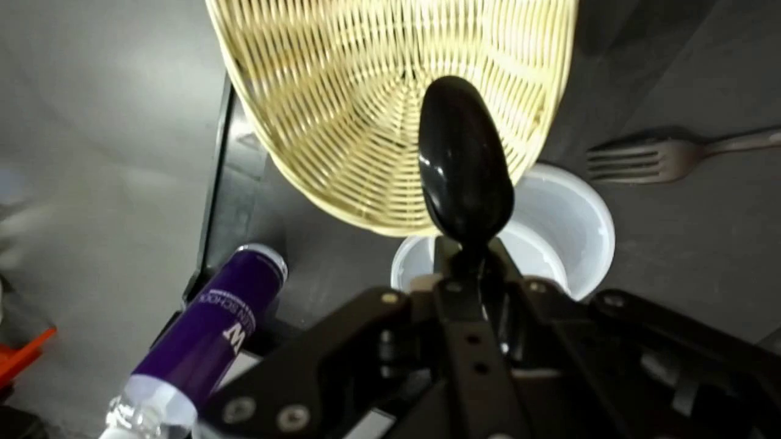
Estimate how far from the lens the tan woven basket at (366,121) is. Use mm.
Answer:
278
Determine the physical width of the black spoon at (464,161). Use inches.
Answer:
1.2
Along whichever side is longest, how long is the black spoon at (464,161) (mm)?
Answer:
61
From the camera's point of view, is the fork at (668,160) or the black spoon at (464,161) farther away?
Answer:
fork
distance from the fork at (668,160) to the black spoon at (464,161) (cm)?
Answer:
16.8
